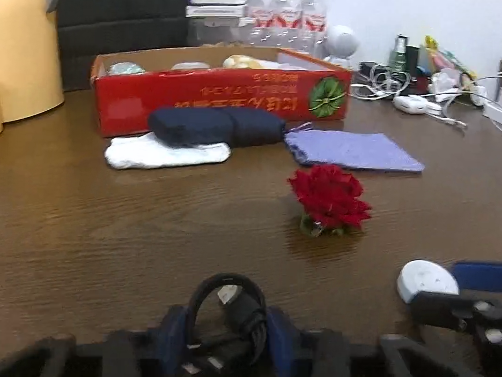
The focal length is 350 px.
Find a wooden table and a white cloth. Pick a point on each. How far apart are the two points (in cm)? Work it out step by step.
Wooden table: at (42, 245), depth ~ 21.1 cm
White cloth: at (158, 154), depth ~ 30.3 cm
Offset across the image ~ 9.9 cm
Depth offset = 30.3 - 21.1 = 9.2 cm
Total distance = sqrt(offset across the image**2 + depth offset**2) = sqrt(9.9**2 + 9.2**2) = 13.5 cm
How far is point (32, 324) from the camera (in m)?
0.160
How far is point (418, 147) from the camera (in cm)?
38.8
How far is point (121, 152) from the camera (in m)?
0.300
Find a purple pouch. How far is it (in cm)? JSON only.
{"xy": [357, 150], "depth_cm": 34.5}
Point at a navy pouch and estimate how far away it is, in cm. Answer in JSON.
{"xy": [215, 126], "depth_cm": 31.3}
